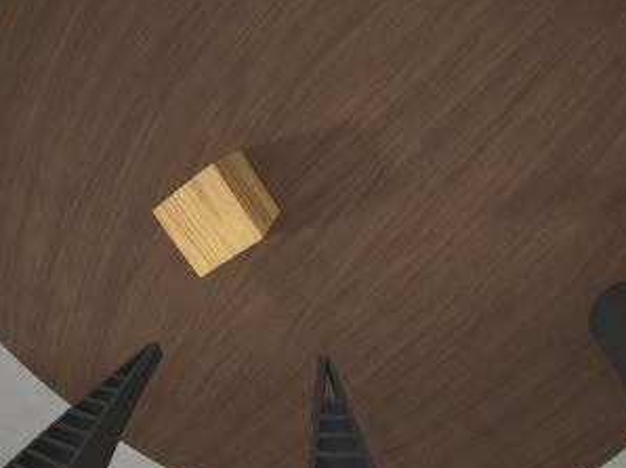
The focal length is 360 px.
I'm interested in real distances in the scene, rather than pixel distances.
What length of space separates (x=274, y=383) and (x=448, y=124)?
0.656 ft

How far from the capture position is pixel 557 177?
163 mm

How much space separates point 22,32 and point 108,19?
0.084m

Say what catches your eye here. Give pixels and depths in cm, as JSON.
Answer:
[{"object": "block", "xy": [217, 213], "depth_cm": 15.1}]

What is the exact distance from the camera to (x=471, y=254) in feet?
0.608

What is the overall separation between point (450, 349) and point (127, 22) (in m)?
0.281

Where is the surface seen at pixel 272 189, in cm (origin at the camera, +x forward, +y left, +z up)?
(18.5, 2.2, 2.3)

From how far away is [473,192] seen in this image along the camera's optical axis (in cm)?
17.3

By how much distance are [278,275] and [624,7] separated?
0.266m

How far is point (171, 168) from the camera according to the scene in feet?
0.611

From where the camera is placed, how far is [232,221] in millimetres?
152

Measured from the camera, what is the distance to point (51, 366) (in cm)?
26.9

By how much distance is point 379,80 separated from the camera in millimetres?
159

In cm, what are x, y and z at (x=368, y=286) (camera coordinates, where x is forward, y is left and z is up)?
(19.9, -3.2, -3.0)

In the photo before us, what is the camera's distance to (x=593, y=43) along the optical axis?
5.18 inches
